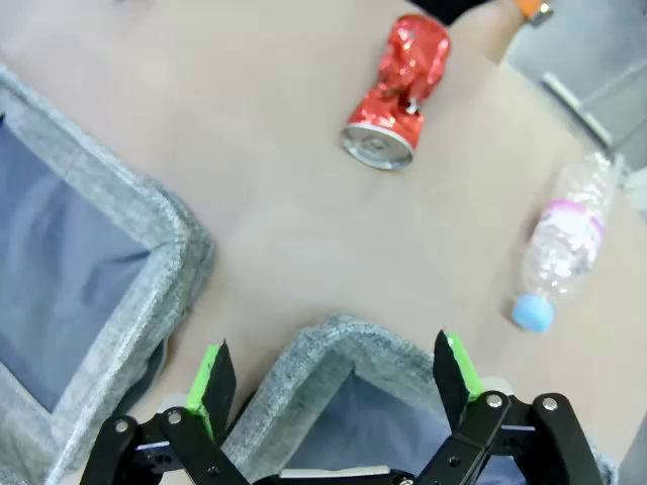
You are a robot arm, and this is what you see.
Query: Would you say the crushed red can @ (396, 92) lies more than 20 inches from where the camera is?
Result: No.
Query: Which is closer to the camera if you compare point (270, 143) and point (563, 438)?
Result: point (563, 438)
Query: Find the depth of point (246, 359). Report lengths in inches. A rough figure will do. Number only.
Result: 9
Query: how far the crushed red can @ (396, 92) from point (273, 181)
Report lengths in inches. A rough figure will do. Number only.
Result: 4
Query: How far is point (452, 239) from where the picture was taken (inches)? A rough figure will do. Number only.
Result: 11
